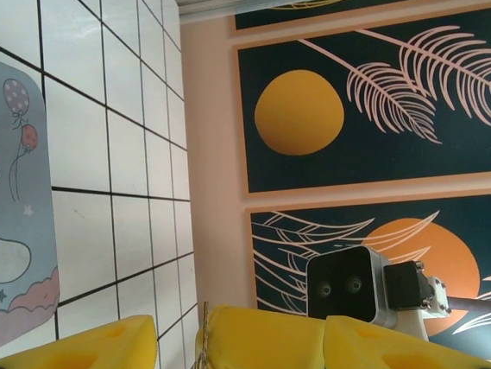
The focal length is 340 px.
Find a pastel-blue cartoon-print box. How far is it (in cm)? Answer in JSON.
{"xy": [9, 271], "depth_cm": 15.5}
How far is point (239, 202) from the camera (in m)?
0.719
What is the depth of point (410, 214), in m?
0.654
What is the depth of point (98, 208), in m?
0.360
